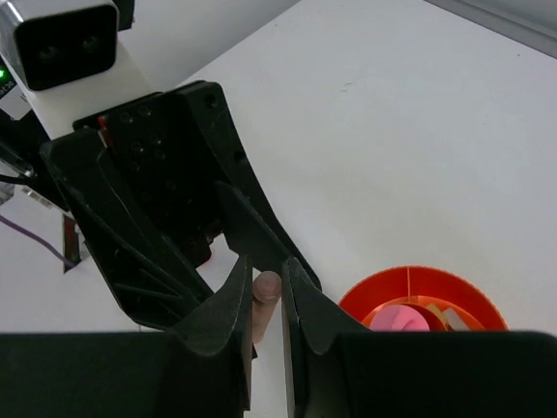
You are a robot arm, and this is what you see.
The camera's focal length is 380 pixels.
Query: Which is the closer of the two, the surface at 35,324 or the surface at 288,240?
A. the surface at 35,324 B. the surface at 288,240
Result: B. the surface at 288,240
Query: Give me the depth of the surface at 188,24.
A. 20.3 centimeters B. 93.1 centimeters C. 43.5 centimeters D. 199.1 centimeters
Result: B. 93.1 centimeters
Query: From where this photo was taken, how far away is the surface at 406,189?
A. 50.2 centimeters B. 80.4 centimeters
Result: A. 50.2 centimeters
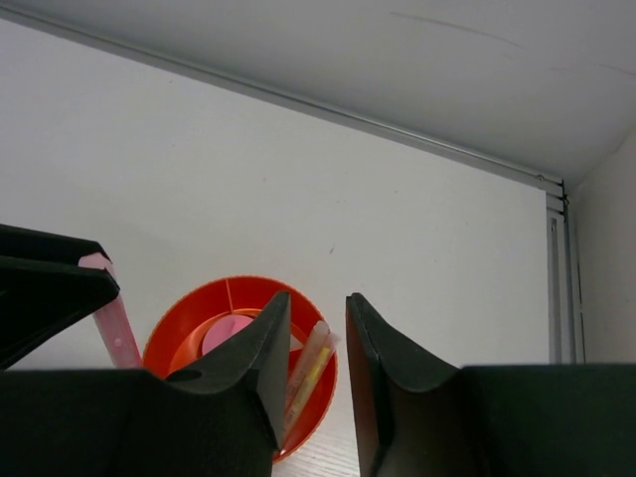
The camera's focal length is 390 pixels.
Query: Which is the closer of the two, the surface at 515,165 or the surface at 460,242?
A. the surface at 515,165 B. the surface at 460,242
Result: B. the surface at 460,242
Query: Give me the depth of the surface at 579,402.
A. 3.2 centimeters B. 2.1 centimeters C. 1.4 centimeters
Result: A. 3.2 centimeters
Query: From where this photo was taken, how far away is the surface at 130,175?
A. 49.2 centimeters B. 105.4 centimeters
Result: A. 49.2 centimeters
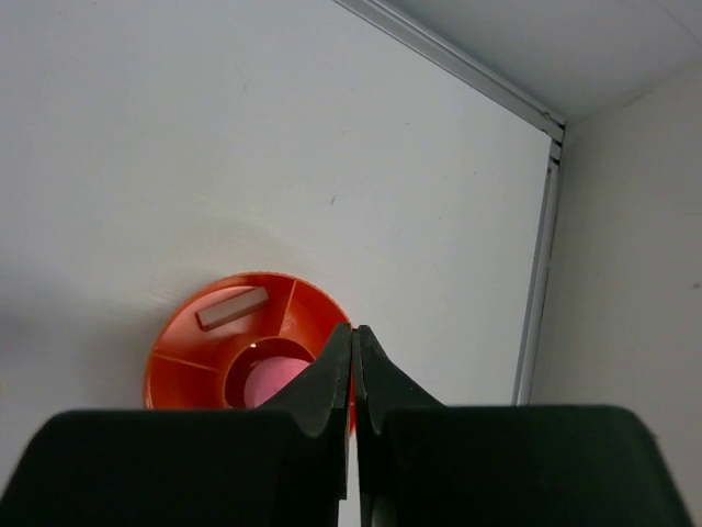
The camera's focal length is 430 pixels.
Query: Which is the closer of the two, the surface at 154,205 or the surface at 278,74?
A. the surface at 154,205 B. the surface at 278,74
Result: A. the surface at 154,205
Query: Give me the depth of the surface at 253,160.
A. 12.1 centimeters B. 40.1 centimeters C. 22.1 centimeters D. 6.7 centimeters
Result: B. 40.1 centimeters
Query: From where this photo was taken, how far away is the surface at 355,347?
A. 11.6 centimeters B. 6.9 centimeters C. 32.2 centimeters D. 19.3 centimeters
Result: A. 11.6 centimeters
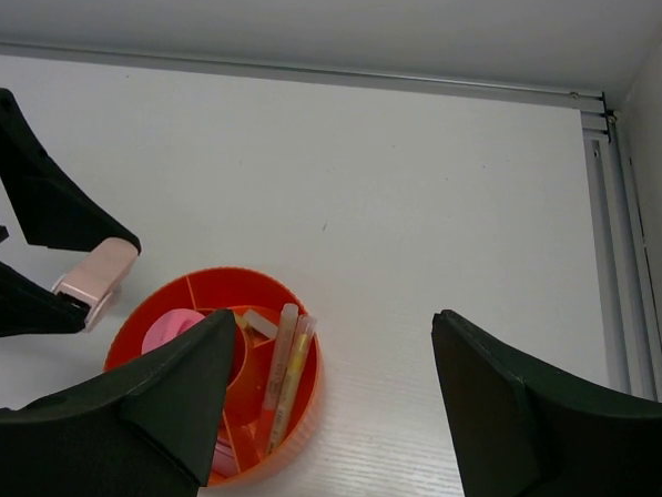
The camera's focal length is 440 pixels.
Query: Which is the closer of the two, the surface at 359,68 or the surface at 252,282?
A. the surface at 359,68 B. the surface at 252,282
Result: B. the surface at 252,282
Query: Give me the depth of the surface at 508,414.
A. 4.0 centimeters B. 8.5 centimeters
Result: B. 8.5 centimeters
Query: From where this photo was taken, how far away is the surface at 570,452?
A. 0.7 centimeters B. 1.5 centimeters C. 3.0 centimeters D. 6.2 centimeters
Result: D. 6.2 centimeters
